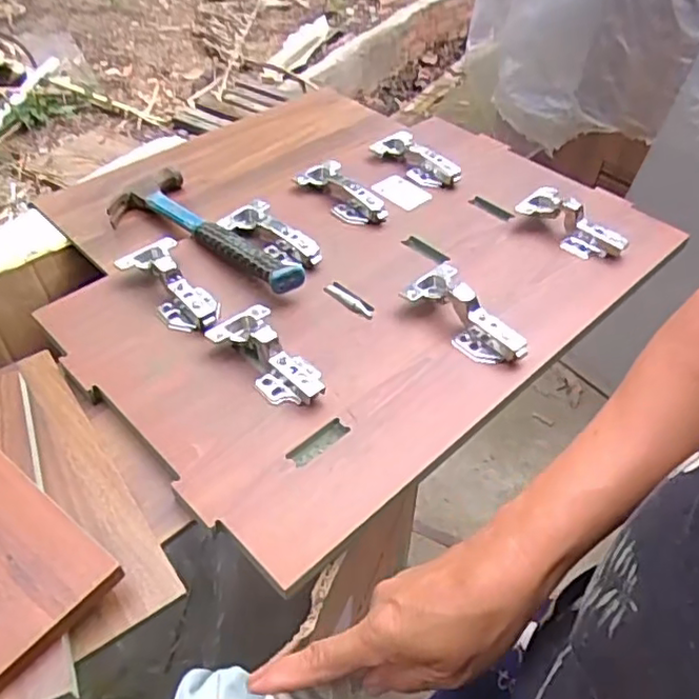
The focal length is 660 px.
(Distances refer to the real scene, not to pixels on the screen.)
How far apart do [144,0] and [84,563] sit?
2.34 metres

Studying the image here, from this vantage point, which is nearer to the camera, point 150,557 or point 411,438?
point 150,557

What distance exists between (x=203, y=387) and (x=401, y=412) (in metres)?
0.16

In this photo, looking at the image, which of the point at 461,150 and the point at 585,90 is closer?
the point at 461,150

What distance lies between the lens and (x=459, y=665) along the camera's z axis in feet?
1.08

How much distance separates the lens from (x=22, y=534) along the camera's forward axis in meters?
0.42

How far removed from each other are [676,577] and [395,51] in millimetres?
2751

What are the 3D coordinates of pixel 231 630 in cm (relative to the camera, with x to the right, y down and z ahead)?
(-13.7, 32.5, 76.9)

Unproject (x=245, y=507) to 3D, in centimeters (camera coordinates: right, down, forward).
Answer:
(-7.3, 11.2, 46.9)

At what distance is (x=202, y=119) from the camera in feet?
5.98

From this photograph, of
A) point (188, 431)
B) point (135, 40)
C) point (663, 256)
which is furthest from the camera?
point (135, 40)

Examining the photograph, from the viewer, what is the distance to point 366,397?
54.0cm

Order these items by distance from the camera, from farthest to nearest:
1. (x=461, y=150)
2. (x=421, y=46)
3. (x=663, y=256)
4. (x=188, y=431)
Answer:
(x=421, y=46) > (x=461, y=150) > (x=663, y=256) > (x=188, y=431)

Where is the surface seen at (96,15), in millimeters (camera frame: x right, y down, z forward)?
(-831, -1097, 2175)

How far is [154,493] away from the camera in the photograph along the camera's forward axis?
1.619 feet

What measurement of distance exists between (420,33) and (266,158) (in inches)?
84.82

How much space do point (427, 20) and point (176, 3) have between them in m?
0.99

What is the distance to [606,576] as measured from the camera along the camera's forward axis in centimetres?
25.5

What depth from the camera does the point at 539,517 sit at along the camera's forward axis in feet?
1.13

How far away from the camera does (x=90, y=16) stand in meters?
2.17

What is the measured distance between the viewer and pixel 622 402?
1.226 feet

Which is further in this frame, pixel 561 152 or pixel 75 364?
pixel 561 152

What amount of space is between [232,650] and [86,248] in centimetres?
47.3
